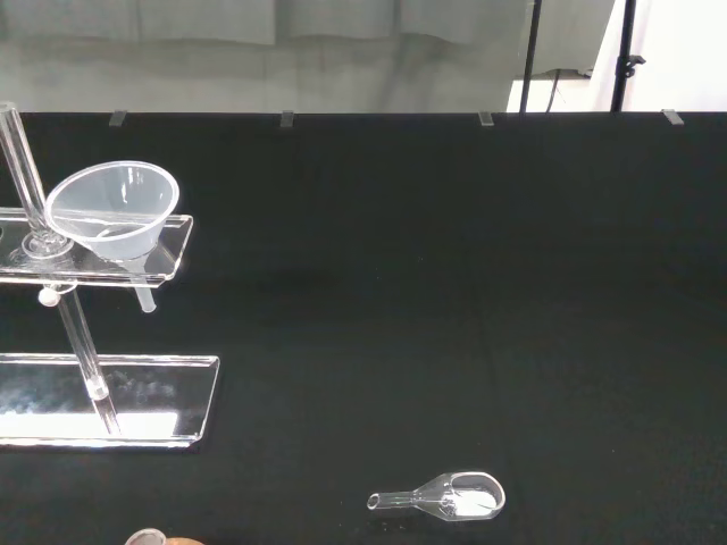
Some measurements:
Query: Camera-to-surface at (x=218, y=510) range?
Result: Approx. 21.7in.
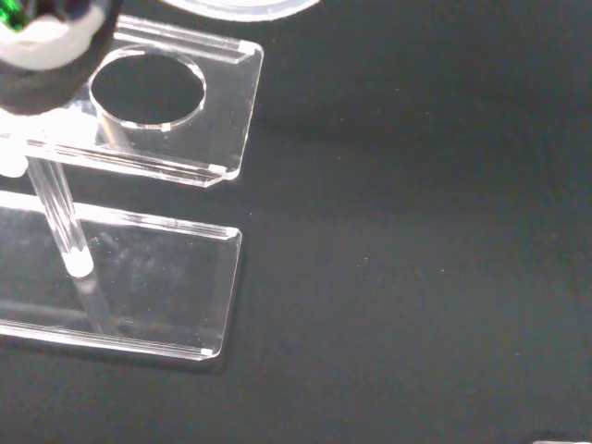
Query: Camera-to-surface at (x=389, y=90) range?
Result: Approx. 20.6in.
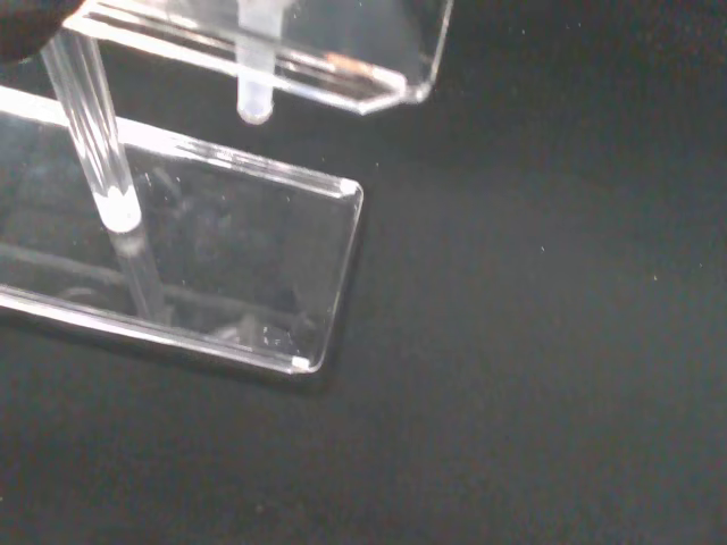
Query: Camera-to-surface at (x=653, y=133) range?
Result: Approx. 15.3in.
